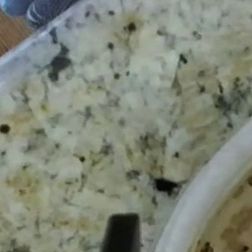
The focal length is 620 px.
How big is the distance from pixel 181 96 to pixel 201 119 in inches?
0.54

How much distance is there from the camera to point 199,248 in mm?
253

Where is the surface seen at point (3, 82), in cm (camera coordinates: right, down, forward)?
(-4.8, -1.7, 25.9)

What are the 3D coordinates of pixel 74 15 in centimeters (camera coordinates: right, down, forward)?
(-2.1, -4.5, 26.8)

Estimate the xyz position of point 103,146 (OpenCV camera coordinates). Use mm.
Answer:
(-9, 9, 266)

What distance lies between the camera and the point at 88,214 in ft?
0.870

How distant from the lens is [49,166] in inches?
10.30

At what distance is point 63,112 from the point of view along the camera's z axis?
0.861ft

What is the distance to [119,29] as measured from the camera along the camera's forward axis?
0.875 feet

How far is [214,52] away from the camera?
0.275 meters

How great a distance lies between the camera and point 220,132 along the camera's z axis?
0.907 ft

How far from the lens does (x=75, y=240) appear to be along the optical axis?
264mm

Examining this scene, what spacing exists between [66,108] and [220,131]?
0.068 meters

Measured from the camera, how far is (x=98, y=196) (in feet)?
0.872
